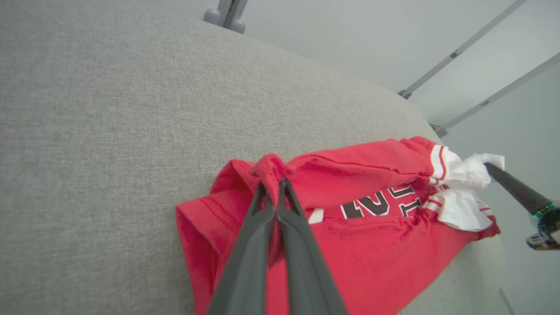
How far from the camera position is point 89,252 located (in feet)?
0.326

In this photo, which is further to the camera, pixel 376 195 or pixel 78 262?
pixel 376 195

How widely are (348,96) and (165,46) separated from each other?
0.278 metres

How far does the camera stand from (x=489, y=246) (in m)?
0.364

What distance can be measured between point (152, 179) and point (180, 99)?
7.4cm

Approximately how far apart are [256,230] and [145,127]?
122 mm

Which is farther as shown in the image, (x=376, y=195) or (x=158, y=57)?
(x=376, y=195)

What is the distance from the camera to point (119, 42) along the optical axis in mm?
180

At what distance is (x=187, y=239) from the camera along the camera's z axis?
0.385ft

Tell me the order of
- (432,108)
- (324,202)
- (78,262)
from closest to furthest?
(78,262) → (324,202) → (432,108)

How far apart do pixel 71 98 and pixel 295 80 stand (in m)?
0.235

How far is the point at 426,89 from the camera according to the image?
3.881 feet

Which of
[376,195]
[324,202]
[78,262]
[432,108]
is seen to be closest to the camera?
[78,262]

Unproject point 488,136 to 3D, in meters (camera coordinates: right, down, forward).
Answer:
(0.997, -0.062, 0.987)

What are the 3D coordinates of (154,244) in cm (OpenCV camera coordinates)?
(-6.7, 5.1, 11.4)

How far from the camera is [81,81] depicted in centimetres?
14.3

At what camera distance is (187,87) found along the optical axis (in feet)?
0.618

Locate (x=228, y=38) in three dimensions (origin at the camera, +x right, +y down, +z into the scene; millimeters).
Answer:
(-68, -148, 285)

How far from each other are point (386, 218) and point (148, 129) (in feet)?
0.749

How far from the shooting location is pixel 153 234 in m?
0.117

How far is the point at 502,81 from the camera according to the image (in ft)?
3.891

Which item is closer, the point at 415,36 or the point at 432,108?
the point at 415,36

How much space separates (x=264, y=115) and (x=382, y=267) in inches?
6.86
